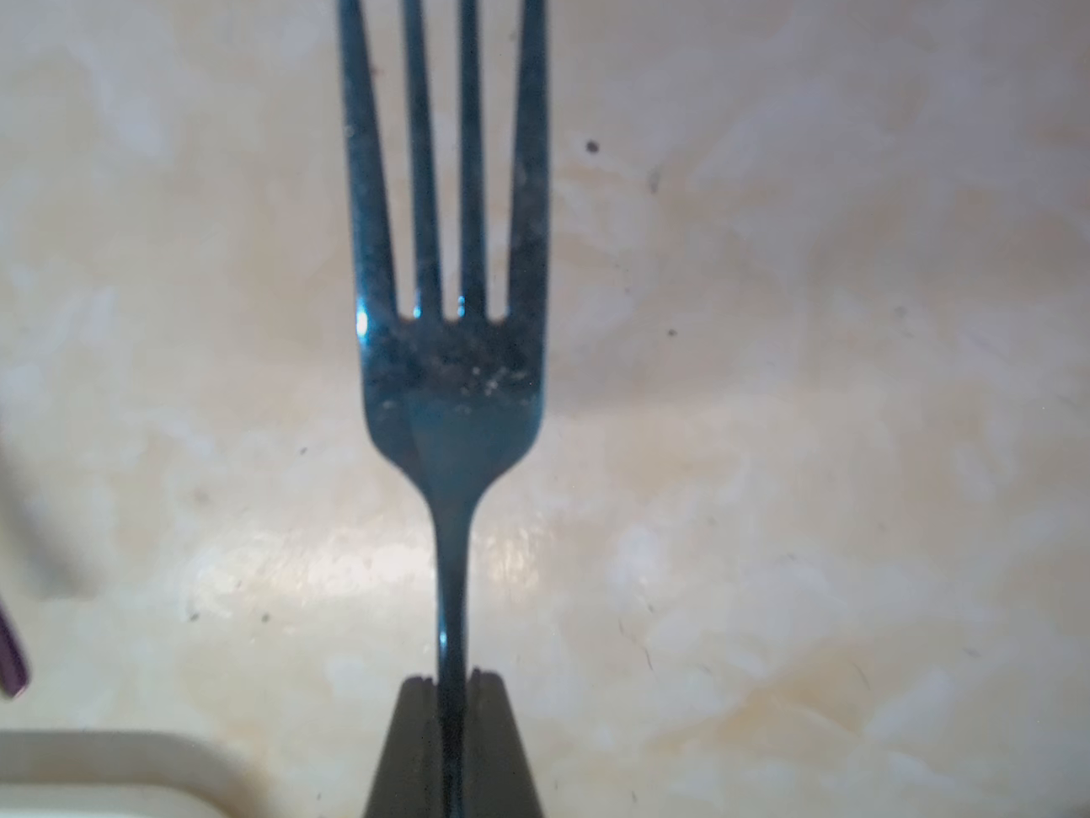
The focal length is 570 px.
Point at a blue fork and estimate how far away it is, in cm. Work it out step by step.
Pixel: (450, 372)
Edge pixels: (362, 367), (542, 355)
Size in the image = √((542 - 362)² + (367 - 355)²) = 180 px
Real size ≈ 2.9 cm
Depth = focal length · real size / size in the image = 570 · 2.9 / 180 = 9.2 cm
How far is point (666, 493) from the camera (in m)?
0.132
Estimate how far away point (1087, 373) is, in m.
0.118
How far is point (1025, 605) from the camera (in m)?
0.132
